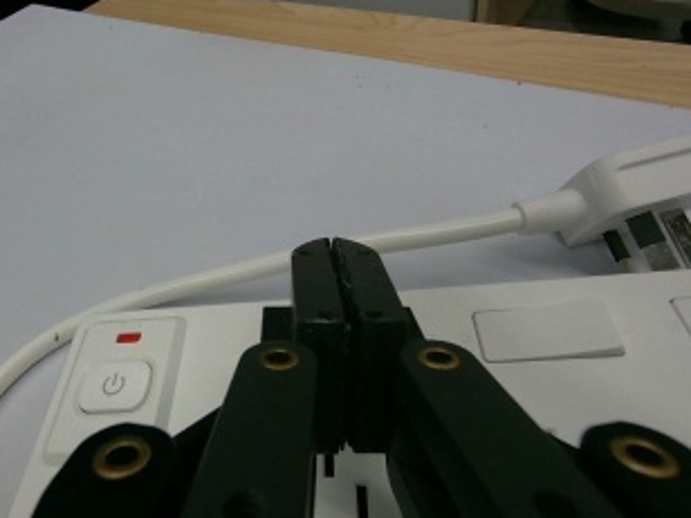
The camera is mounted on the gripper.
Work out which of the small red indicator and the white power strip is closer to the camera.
The white power strip
